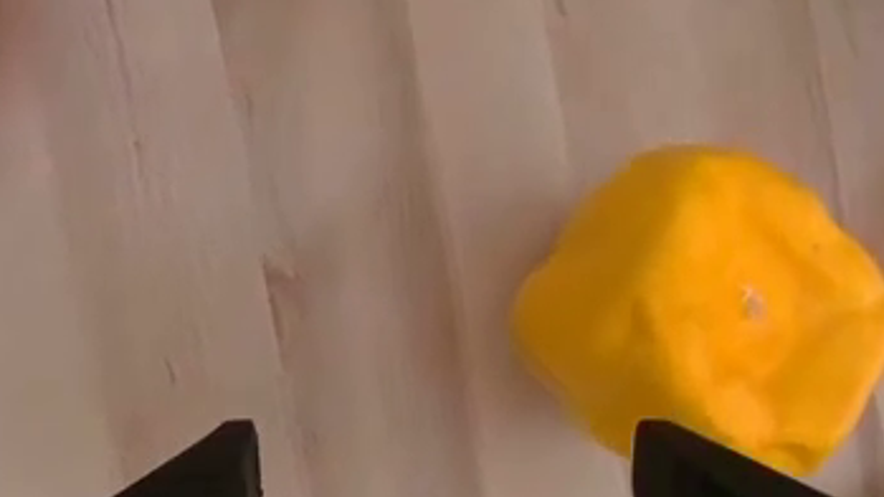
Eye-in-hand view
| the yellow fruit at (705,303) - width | 7.5 cm |
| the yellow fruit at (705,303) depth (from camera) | 16.5 cm |
